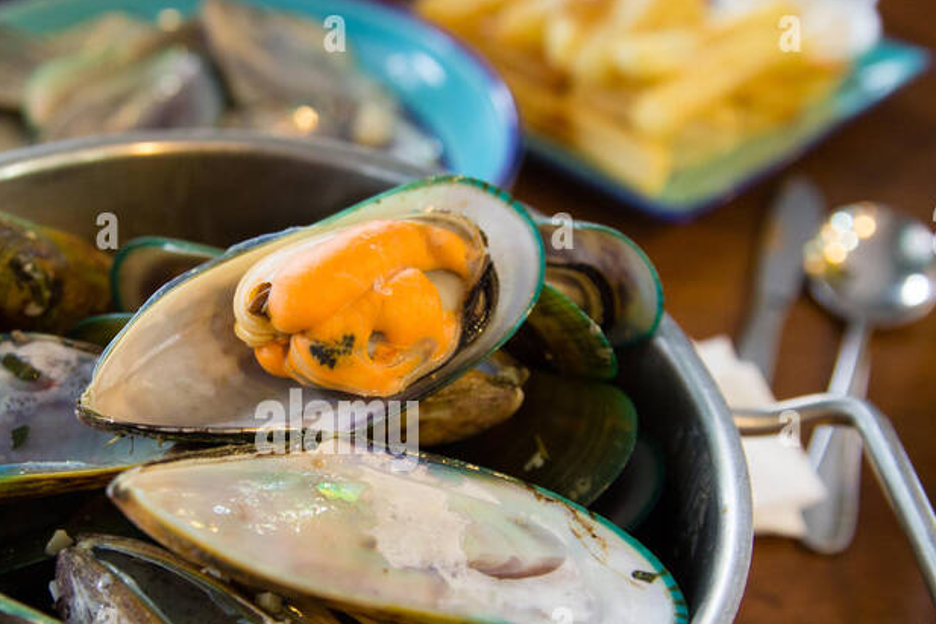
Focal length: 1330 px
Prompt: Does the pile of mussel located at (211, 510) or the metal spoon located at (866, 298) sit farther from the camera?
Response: The metal spoon is further away.

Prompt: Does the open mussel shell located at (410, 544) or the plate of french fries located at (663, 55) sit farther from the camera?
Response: The plate of french fries is further away.

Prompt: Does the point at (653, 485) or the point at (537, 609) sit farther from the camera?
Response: The point at (653, 485) is further away.

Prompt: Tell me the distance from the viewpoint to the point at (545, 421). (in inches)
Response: The camera is 10.6 inches from the point at (545, 421).

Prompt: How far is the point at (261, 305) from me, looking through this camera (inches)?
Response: Estimated at 9.7 inches.

